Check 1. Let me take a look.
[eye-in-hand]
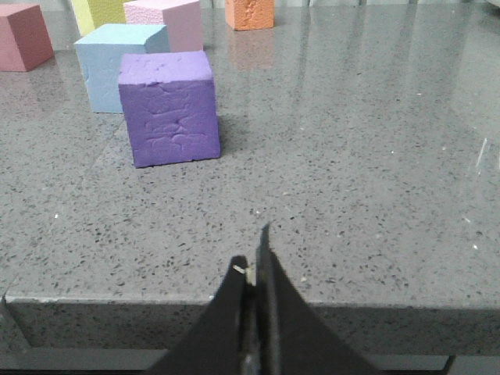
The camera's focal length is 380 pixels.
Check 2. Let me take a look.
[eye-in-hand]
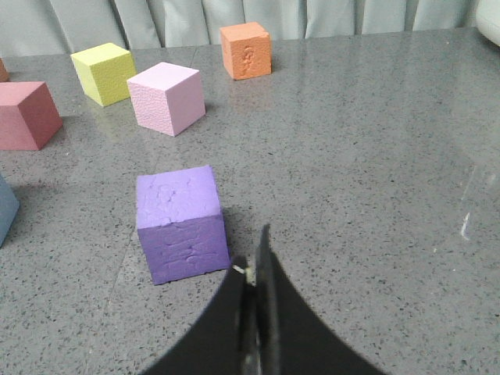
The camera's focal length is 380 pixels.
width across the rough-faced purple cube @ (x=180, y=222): 58 mm
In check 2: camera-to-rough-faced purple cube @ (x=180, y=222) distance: 260 mm
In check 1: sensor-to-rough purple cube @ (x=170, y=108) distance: 245 mm
